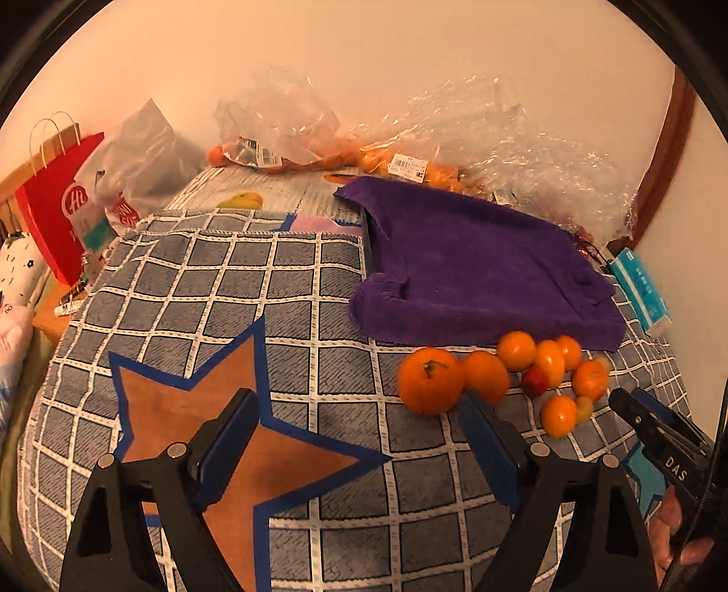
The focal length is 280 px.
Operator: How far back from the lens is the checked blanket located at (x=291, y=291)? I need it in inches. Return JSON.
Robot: {"estimate_in": 8.5}
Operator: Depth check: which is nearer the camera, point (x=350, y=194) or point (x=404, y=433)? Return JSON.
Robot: {"estimate": "point (x=404, y=433)"}
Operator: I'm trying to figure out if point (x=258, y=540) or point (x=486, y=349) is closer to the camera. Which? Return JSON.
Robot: {"estimate": "point (x=258, y=540)"}
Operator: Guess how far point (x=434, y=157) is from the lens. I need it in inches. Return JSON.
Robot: {"estimate_in": 15.0}
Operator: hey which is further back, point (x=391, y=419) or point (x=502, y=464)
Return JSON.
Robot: {"estimate": "point (x=391, y=419)"}
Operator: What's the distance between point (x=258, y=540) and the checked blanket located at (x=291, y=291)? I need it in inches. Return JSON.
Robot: {"estimate_in": 7.0}
